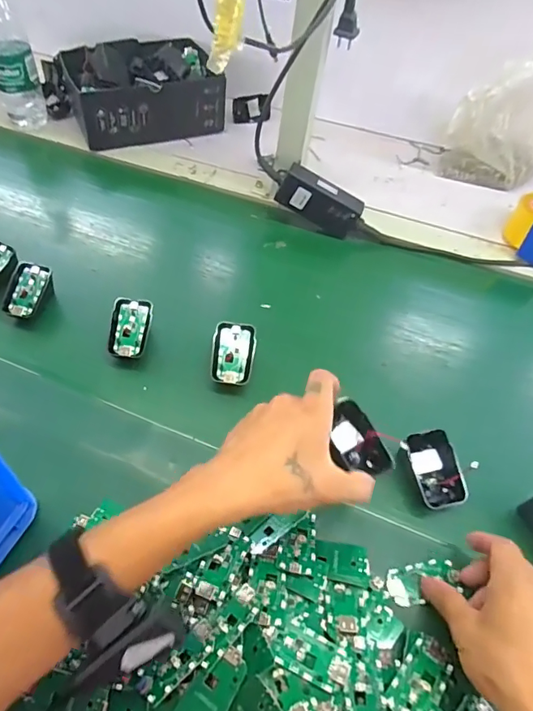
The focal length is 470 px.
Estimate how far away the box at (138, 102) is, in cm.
81.1
